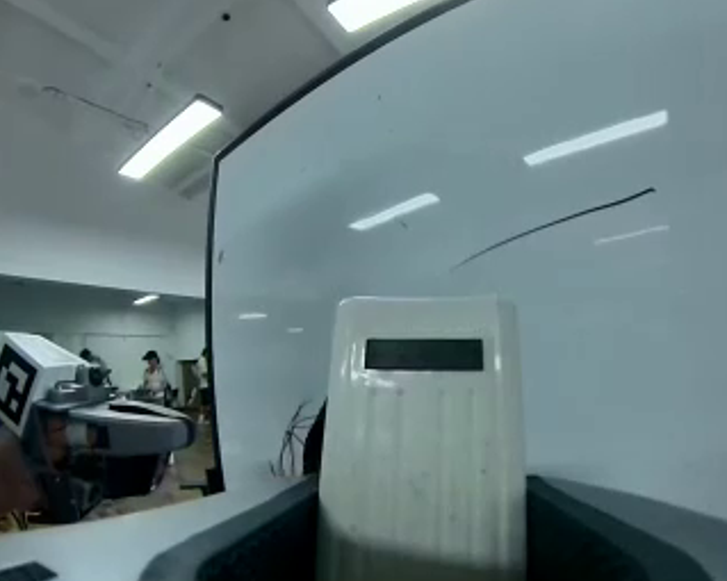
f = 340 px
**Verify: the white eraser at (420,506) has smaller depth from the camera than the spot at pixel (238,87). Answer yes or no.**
Yes

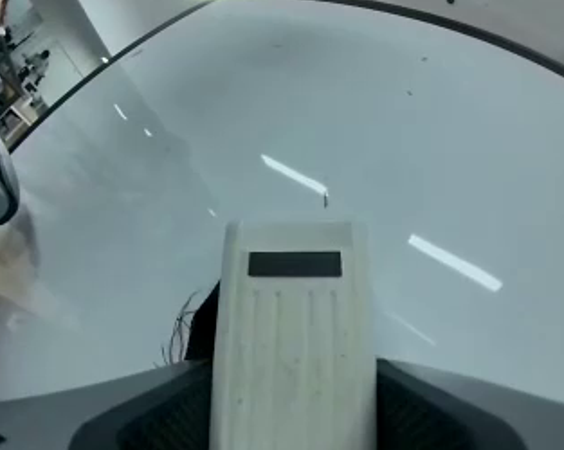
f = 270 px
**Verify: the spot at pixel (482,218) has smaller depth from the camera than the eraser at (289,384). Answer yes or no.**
No

